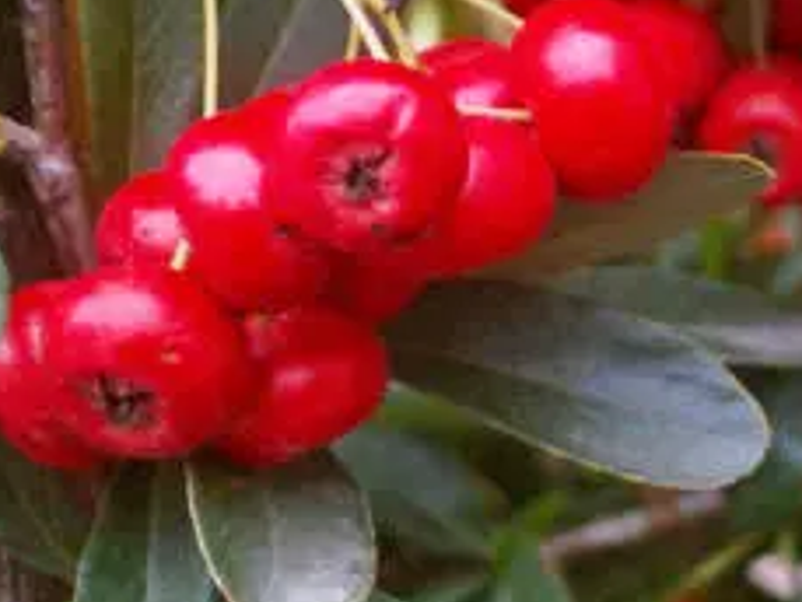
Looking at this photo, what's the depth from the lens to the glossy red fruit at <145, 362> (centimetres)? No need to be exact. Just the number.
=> 12
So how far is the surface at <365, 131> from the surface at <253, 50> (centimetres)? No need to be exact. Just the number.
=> 3
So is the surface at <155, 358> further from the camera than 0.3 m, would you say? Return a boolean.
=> False
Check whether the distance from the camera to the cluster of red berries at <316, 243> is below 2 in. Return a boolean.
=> False
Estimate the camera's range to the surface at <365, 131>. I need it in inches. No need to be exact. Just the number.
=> 5
